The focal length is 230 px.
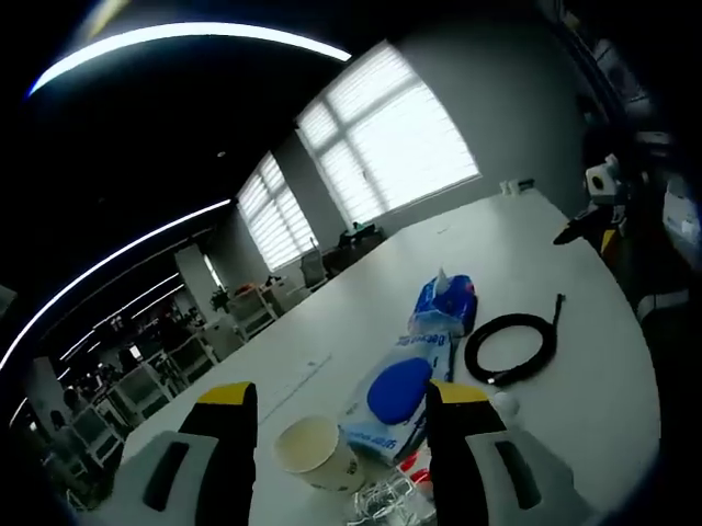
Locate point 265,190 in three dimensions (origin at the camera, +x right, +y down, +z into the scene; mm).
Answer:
(-1363, -1475, 3584)

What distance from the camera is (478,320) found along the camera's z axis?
342 mm

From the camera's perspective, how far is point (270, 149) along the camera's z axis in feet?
9.988

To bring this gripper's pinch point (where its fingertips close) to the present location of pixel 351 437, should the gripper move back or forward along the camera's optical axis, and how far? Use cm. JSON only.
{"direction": "forward", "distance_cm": 9.9}

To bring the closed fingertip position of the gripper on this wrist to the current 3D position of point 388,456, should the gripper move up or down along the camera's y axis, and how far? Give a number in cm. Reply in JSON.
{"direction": "down", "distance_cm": 12.7}

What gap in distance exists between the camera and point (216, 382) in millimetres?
634

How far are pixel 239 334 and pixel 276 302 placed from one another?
691mm

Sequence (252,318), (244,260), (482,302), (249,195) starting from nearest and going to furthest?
(482,302)
(252,318)
(249,195)
(244,260)

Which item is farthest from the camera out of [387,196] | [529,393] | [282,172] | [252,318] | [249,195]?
[249,195]

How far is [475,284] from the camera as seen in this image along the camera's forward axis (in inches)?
17.95

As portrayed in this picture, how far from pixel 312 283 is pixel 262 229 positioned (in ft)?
6.633

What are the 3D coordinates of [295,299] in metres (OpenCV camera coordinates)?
(-0.721, 0.318, 3.239)

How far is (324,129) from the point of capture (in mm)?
2438

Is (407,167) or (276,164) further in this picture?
(276,164)

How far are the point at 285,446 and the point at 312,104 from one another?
126.85 inches

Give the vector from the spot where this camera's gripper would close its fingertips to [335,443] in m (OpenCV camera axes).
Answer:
(-0.007, 0.090, 0.037)

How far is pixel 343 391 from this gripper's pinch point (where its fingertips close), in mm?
264

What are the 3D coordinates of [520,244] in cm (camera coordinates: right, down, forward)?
(46.8, -8.7, 49.4)

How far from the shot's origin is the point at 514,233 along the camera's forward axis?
1.903 feet

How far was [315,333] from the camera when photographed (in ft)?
2.174

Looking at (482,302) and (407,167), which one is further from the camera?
(407,167)

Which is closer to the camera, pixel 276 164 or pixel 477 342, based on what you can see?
pixel 477 342

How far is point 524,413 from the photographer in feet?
0.497

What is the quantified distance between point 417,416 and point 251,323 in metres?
2.819

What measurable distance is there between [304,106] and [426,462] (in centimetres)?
335.5

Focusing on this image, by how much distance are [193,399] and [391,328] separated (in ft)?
2.241

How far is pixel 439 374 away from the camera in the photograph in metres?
0.271
